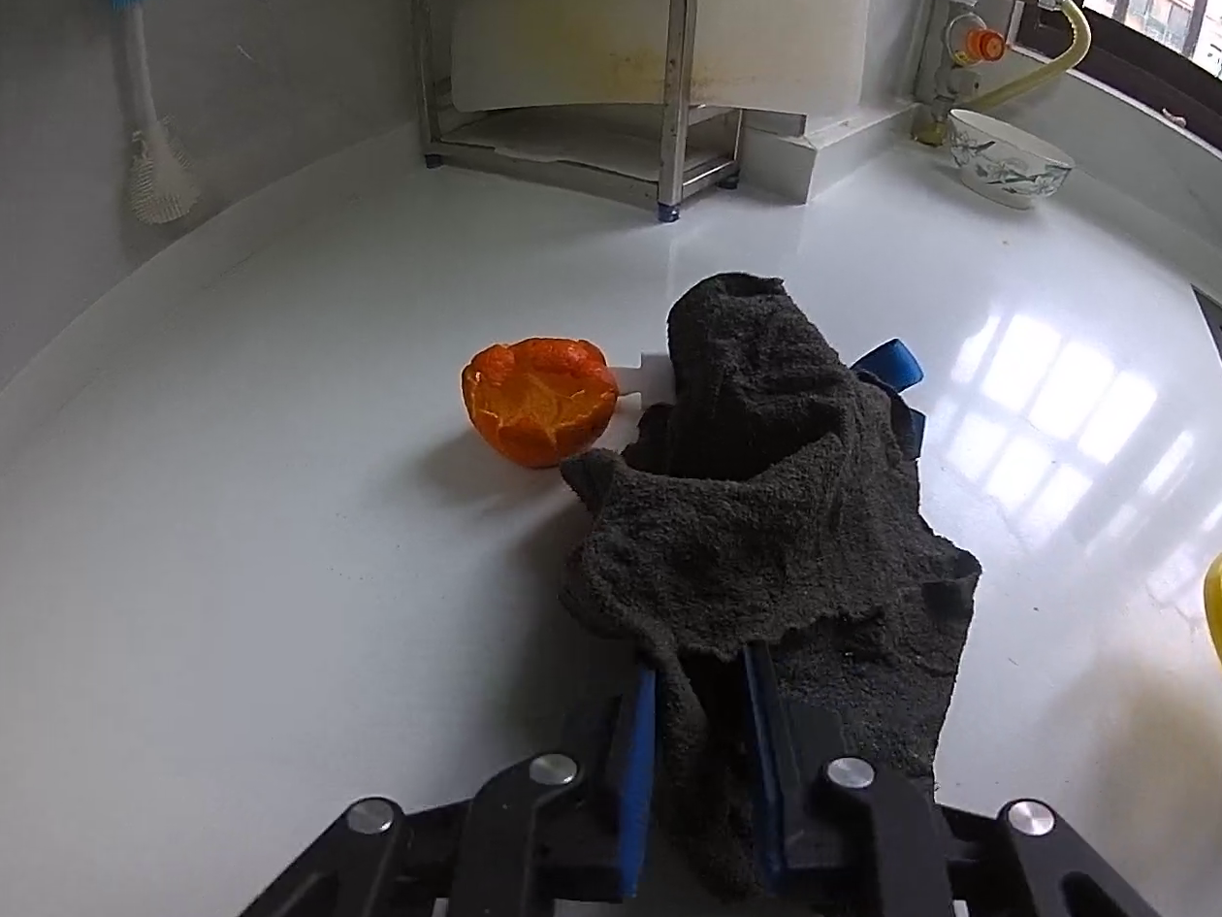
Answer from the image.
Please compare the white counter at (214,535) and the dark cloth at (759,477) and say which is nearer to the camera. dark cloth
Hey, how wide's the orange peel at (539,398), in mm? 47
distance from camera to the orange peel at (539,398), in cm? 17.0
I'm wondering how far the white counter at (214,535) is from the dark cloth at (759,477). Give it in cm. 18.2
